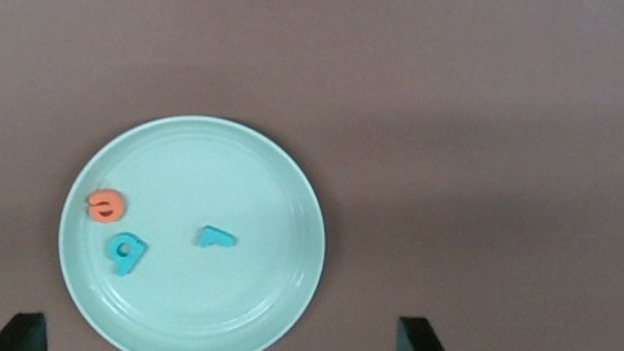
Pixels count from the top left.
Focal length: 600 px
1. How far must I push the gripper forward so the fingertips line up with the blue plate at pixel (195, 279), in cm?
29.7
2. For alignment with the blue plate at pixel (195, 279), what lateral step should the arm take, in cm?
left by 4.2
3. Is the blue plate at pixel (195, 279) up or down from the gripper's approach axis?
down
